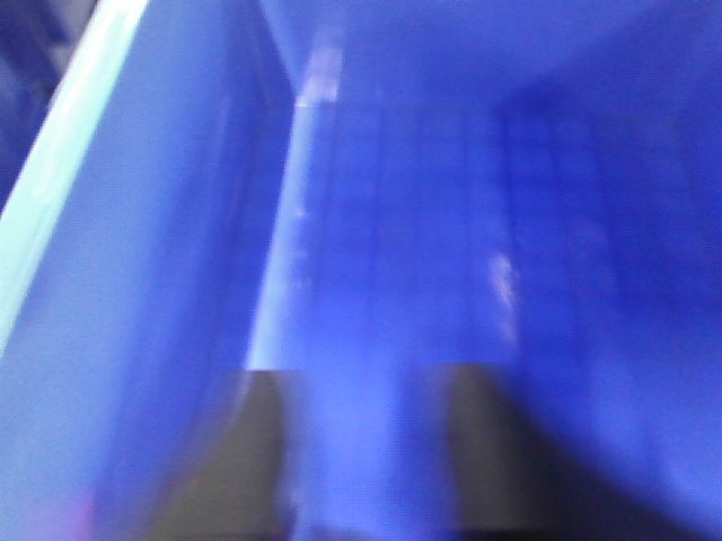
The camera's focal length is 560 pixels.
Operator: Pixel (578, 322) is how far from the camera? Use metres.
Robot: 0.345 m
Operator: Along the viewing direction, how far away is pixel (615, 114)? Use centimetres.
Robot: 42.0 cm
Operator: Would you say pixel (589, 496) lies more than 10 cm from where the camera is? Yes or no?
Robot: No
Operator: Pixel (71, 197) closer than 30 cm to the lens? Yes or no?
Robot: Yes
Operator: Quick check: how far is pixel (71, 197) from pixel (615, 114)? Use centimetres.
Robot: 37.6 cm
